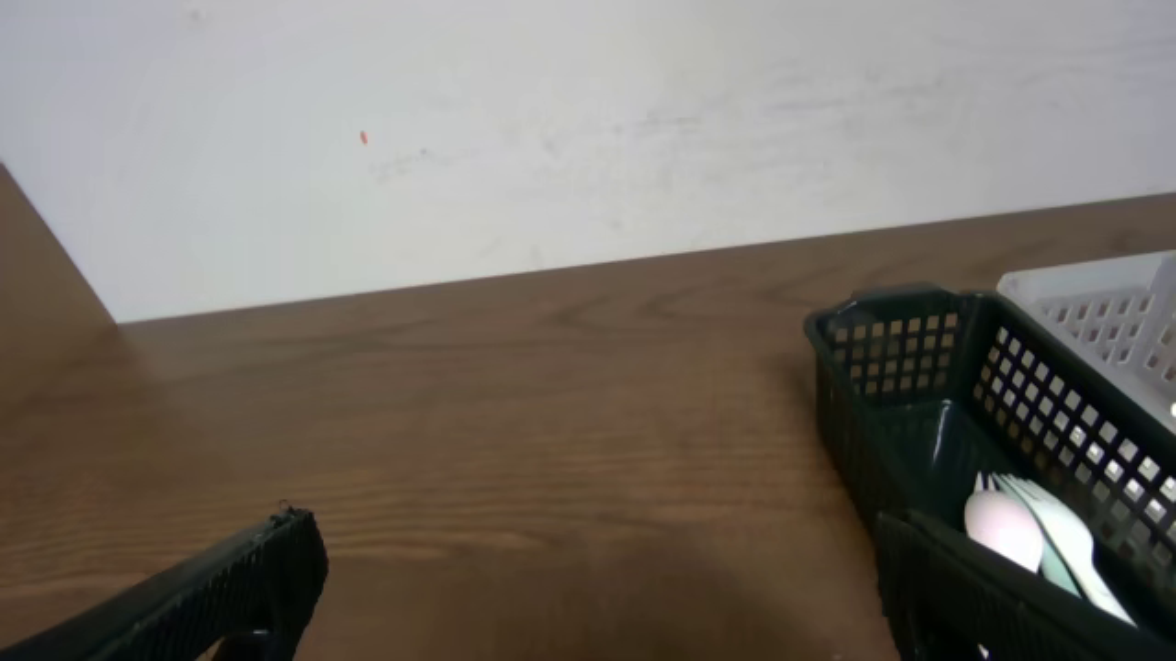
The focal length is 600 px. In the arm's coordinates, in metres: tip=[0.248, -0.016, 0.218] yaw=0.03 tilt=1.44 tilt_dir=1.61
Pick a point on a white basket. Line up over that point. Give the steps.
White basket: pixel (1099, 302)
Going straight down, the gripper lands: below the image
Error right in the image ≈ 0.317 m
Error up in the image ≈ 0.274 m
Image right, in the arm's axes = (cos(yaw), sin(yaw)) = (cos(0.03), sin(0.03)) = (1.000, 0.030)
Image up, in the arm's axes = (-sin(yaw), cos(yaw)) = (-0.030, 1.000)
Move = error right × image right + error up × image up = 0.317 × (1.000, 0.030) + 0.274 × (-0.030, 1.000) = (0.309, 0.284) m
Goal = tip + move = (0.248, -0.016) + (0.309, 0.284) = (0.557, 0.268) m
Length of the move = √(0.309² + 0.284²) = 0.420 m
Lined up before the move (within 0.02 m)? 0.420 ≥ 0.02, so no
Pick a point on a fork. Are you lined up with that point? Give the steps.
Fork: pixel (1068, 533)
Going straight down, the gripper lands: below the image
Error right in the image ≈ 0.223 m
Error up in the image ≈ 0.134 m
Image right, in the arm's axes = (cos(yaw), sin(yaw)) = (cos(0.03), sin(0.03)) = (1.000, 0.030)
Image up, in the arm's axes = (-sin(yaw), cos(yaw)) = (-0.030, 1.000)
Move = error right × image right + error up × image up = 0.223 × (1.000, 0.030) + 0.134 × (-0.030, 1.000) = (0.219, 0.141) m
Goal = tip + move = (0.248, -0.016) + (0.219, 0.141) = (0.467, 0.125) m
Length of the move = √(0.219² + 0.141²) = 0.260 m
Lined up (within 0.02 m)? 0.260 ≥ 0.02, so no
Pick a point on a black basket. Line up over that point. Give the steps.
Black basket: pixel (958, 395)
Going straight down, the gripper lands: below the image
Error right in the image ≈ 0.229 m
Error up in the image ≈ 0.252 m
Image right, in the arm's axes = (cos(yaw), sin(yaw)) = (cos(0.03), sin(0.03)) = (1.000, 0.030)
Image up, in the arm's axes = (-sin(yaw), cos(yaw)) = (-0.030, 1.000)
Move = error right × image right + error up × image up = 0.229 × (1.000, 0.030) + 0.252 × (-0.030, 1.000) = (0.221, 0.259) m
Goal = tip + move = (0.248, -0.016) + (0.221, 0.259) = (0.469, 0.243) m
Length of the move = √(0.221² + 0.259²) = 0.340 m
Lined up before the move (within 0.02 m)? 0.340 ≥ 0.02, so no
